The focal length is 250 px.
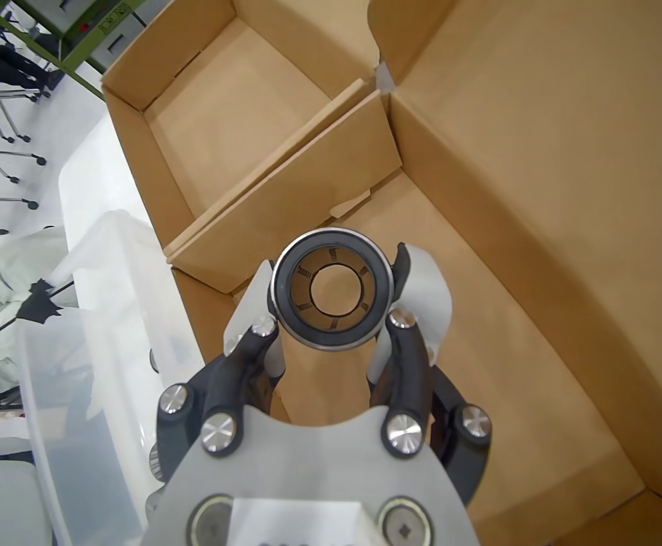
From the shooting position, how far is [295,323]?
0.334 feet

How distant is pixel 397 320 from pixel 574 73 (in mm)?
125

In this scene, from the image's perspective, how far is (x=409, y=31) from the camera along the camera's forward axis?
0.406 ft

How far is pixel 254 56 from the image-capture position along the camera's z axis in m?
0.29

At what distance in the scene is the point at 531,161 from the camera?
0.11 metres

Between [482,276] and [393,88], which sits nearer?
[393,88]

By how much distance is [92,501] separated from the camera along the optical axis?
0.25 m

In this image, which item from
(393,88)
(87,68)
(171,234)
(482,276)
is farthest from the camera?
(87,68)

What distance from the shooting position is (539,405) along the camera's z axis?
15.2 centimetres

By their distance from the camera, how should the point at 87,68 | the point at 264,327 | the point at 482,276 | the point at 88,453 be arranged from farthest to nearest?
the point at 87,68, the point at 88,453, the point at 482,276, the point at 264,327

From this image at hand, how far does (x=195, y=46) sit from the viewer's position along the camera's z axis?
32.5 cm

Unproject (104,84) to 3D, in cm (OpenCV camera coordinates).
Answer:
(-29.6, -23.5, 30.0)

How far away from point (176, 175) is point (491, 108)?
328 mm

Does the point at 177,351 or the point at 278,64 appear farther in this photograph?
the point at 278,64

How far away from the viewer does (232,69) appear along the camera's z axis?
303 millimetres

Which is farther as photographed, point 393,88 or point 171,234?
point 171,234

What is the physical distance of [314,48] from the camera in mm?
206

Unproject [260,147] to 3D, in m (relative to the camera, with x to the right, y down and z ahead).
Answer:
(-0.072, -0.124, 0.265)

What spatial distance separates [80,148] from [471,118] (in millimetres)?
609

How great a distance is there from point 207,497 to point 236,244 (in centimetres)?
17.4

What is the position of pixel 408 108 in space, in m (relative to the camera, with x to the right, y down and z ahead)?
(0.049, -0.091, 0.144)

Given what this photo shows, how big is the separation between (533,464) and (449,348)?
0.09 metres

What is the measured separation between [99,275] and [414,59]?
17.34 inches
